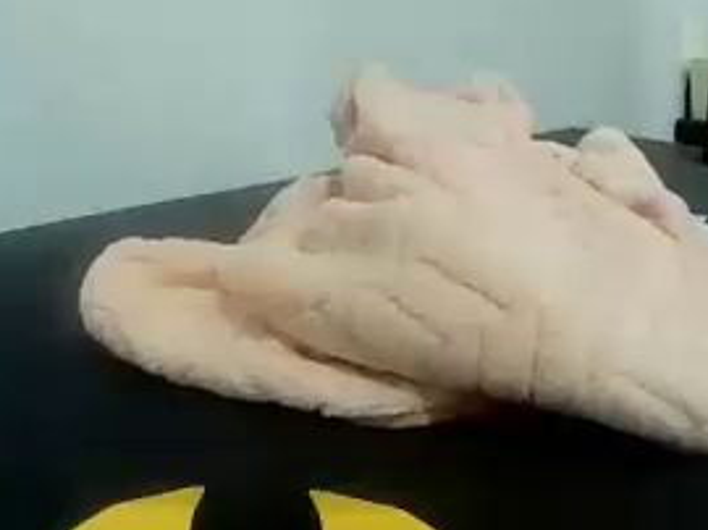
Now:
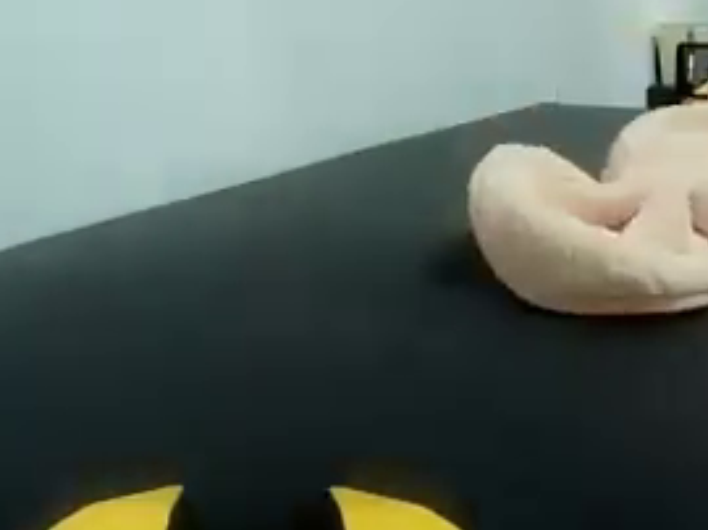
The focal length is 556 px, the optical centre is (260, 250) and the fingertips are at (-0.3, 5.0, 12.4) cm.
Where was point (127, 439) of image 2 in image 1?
[151, 440]
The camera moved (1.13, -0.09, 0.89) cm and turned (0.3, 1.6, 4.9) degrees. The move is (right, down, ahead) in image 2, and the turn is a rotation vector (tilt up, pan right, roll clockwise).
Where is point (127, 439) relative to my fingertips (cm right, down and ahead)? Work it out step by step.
Same point in image 1: (151, 440)
Lens distortion: too large to triangulate
Depth: about 16.4 cm
Right of the camera: about -4.2 cm
Down from the camera: about 5.9 cm
From the fingertips = (right, down, depth) - fingertips = (-4.2, 5.9, 16.4) - (-0.3, 5.0, 12.4) = (-3.9, 0.9, 4.0) cm
Between the fingers? no
